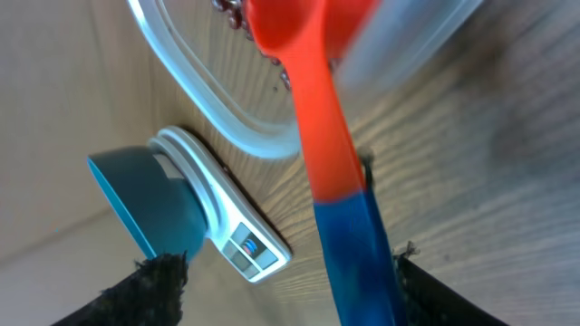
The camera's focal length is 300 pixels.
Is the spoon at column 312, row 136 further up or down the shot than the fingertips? Up
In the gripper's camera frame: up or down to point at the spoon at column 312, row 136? Up
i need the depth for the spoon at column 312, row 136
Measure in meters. 0.071 m
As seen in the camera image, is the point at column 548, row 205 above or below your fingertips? Above
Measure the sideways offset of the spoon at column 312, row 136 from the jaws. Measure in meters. Right: 0.006 m
